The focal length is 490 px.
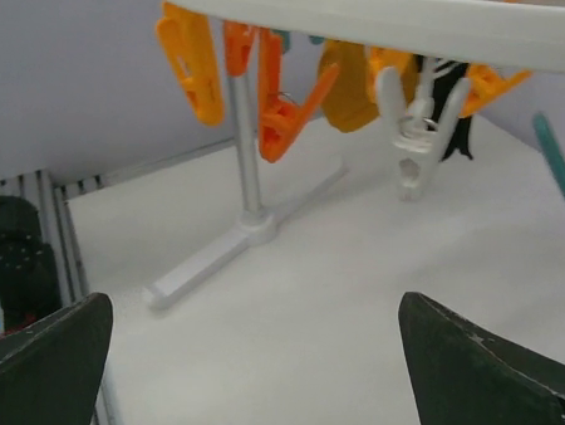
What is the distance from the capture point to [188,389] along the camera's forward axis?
1.678 feet

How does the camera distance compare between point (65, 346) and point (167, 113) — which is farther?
point (167, 113)

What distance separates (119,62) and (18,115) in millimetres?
183

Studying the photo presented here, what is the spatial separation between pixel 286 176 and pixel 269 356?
325 mm

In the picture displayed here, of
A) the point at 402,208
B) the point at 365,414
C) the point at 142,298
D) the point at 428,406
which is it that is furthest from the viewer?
the point at 402,208

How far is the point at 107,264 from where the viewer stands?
25.91 inches

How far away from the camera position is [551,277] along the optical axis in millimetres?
594

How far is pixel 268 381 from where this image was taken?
514 mm

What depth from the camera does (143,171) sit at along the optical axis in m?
0.85

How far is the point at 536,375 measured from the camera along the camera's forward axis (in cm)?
8.6

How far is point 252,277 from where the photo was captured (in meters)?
0.62

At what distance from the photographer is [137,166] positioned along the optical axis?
2.839 ft

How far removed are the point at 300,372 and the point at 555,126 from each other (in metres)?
0.55

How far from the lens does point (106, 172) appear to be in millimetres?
857

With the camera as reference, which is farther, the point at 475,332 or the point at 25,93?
the point at 25,93

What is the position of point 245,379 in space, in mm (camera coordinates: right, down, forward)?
(-40, 178, 517)

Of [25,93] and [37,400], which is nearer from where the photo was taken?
[37,400]

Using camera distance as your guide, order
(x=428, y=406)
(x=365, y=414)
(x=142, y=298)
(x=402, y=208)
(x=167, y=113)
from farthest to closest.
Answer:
(x=167, y=113) > (x=402, y=208) > (x=142, y=298) > (x=365, y=414) > (x=428, y=406)

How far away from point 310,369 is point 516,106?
1.893 ft

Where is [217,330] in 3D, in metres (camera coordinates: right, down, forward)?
(-0.076, 0.137, 0.566)

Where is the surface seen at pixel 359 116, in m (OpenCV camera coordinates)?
(0.080, -0.100, 0.522)

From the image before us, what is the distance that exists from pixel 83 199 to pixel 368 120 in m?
0.48

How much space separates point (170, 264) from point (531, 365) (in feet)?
1.95
